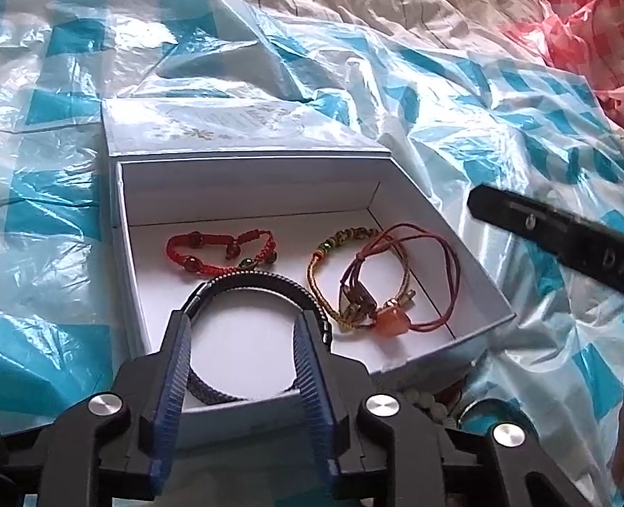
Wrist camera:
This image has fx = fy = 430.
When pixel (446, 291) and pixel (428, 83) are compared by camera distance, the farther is pixel (428, 83).
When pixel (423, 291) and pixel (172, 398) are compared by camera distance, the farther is pixel (423, 291).
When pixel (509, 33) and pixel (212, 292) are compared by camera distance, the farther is pixel (509, 33).
